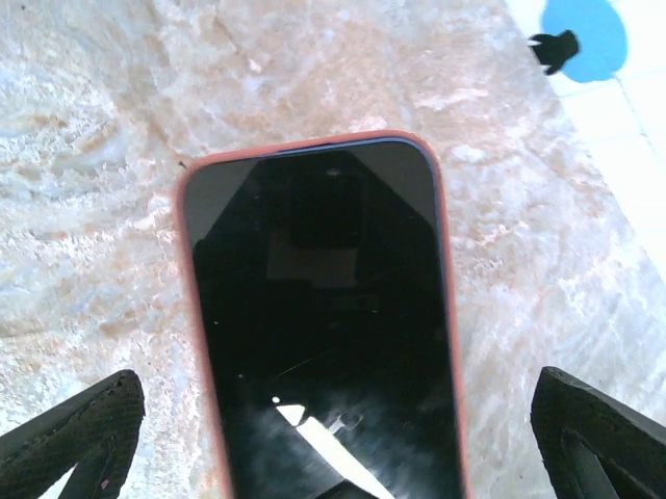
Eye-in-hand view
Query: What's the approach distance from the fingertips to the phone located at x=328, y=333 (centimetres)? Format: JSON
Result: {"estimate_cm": 1.8}
